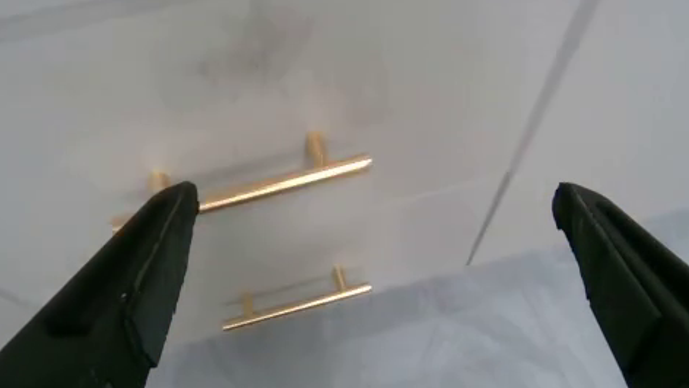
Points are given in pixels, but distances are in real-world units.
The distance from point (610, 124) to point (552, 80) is 11.9 centimeters.
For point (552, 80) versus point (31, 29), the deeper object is point (552, 80).
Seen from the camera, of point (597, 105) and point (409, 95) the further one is point (597, 105).
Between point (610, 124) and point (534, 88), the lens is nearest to point (534, 88).
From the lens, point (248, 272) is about 43.7 centimeters away.
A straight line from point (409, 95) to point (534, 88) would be 10.2 centimeters long.
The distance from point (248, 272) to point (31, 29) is 28.1 centimeters.
